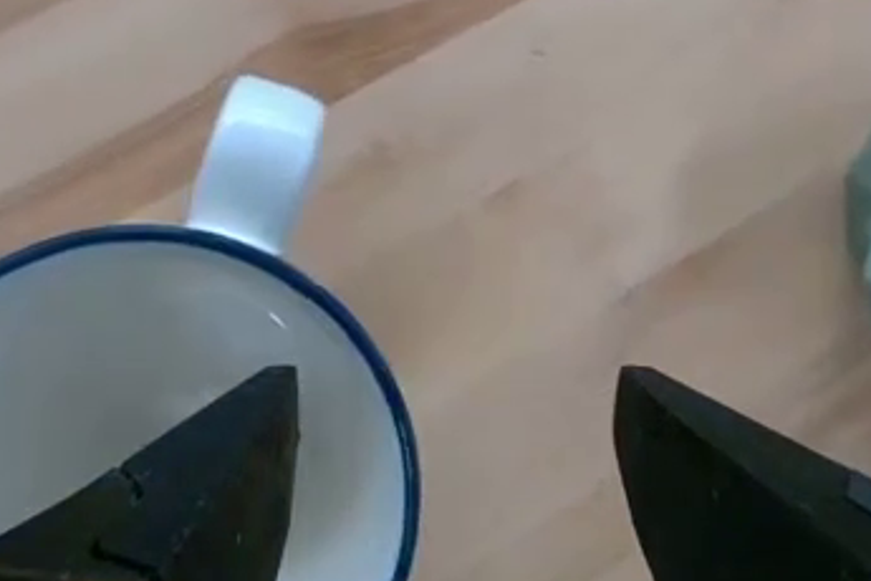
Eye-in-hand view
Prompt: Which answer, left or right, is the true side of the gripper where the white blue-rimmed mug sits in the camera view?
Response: left

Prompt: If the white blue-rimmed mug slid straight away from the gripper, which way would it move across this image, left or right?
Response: left

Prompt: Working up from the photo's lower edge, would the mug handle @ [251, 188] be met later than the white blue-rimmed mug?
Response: yes

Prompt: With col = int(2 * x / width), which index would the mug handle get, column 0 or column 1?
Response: column 0

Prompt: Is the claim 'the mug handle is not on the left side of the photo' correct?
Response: no

